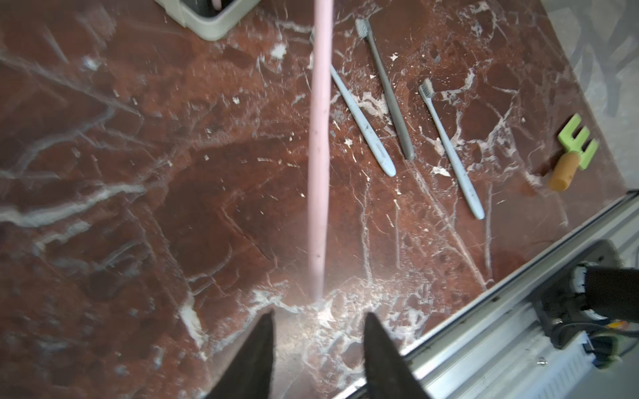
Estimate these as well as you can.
Would moving the gripper 20 cm in its pointing direction leave it still before the toothbrush @ (427, 92)?
Yep

I need to point straight at the toothbrush @ (427, 92). How much left/right, how much up/down?
Right by 14.4 cm, up by 7.2 cm

